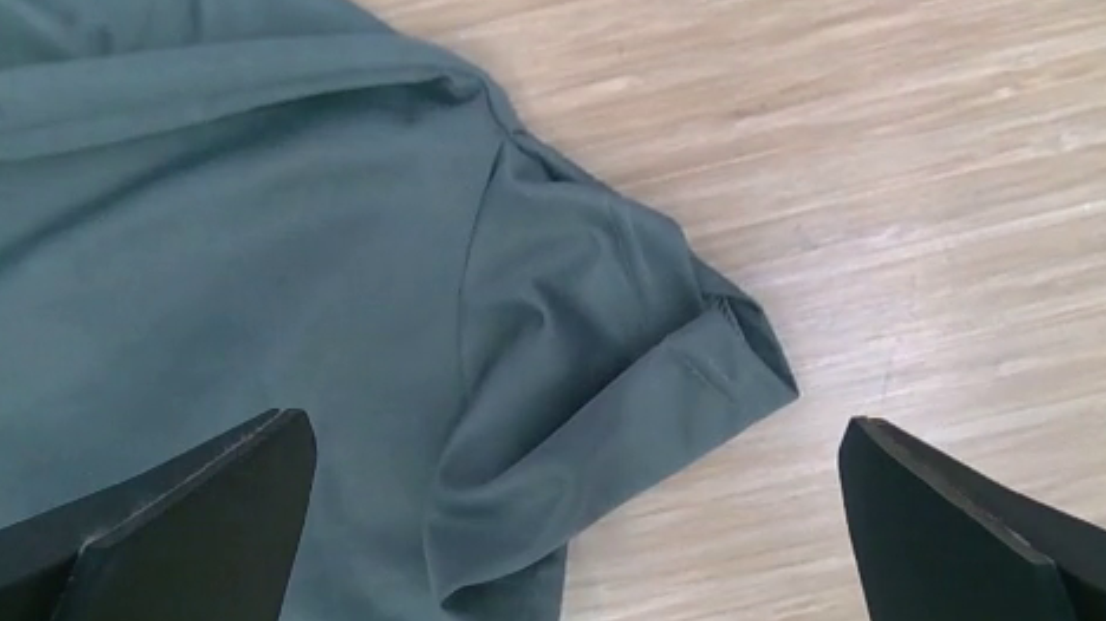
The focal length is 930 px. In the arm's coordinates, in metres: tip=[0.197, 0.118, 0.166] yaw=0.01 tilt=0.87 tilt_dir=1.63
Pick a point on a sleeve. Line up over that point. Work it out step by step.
Sleeve: at (617, 357)
Where the gripper would land: (604, 390)
Gap right in the picture ≈ 0.004 m
Gap up in the picture ≈ 0.010 m
Picture right, in the arm's axes = (cos(yaw), sin(yaw)) = (cos(0.01), sin(0.01)) = (1.000, 0.010)
Picture up, in the arm's axes = (-sin(yaw), cos(yaw)) = (-0.010, 1.000)
Move = gap right × picture right + gap up × picture up = 0.004 × (1.000, 0.010) + 0.010 × (-0.010, 1.000) = (0.004, 0.010) m
New position = tip + move = (0.197, 0.118) + (0.004, 0.010) = (0.201, 0.128) m
Length of the move = √(0.004² + 0.010²) = 0.011 m
Lined up already (within 0.02 m)? 0.011 < 0.02, so yes
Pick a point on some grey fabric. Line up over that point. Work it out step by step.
Grey fabric: at (154, 197)
Where the gripper would land: (604, 390)
Gap right in the picture ≈ -0.151 m
Gap up in the picture ≈ 0.063 m
Picture right, in the arm's axes = (cos(yaw), sin(yaw)) = (cos(0.01), sin(0.01)) = (1.000, 0.010)
Picture up, in the arm's axes = (-sin(yaw), cos(yaw)) = (-0.010, 1.000)
Move = gap right × picture right + gap up × picture up = -0.151 × (1.000, 0.010) + 0.063 × (-0.010, 1.000) = (-0.152, 0.061) m
New position = tip + move = (0.197, 0.118) + (-0.152, 0.061) = (0.045, 0.179) m
Length of the move = √((-0.152)² + 0.061²) = 0.164 m
Lined up already (within 0.02 m)? 0.164 ≥ 0.02, so no
